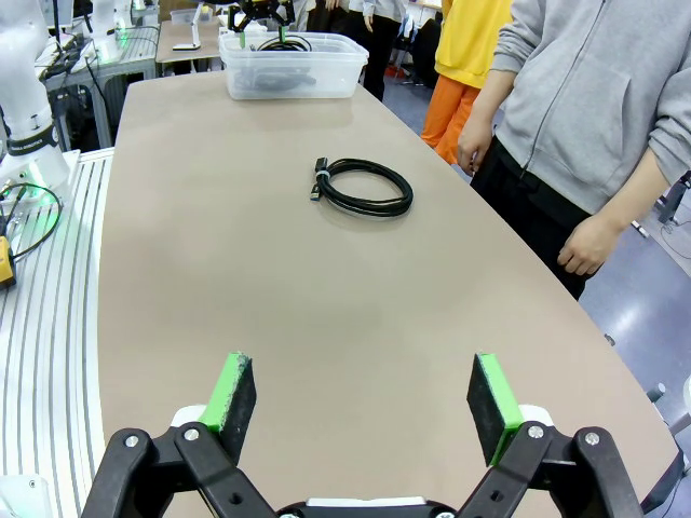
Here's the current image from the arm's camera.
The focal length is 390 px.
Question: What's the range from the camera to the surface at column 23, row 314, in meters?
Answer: 0.495 m

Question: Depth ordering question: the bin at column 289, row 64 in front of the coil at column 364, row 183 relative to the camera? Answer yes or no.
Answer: no

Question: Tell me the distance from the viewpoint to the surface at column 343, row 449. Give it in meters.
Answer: 0.317 m

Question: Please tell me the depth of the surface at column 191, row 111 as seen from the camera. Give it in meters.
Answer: 0.731 m

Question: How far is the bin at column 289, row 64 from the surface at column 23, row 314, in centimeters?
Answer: 70.9 cm

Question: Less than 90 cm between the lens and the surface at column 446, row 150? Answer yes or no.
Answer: no

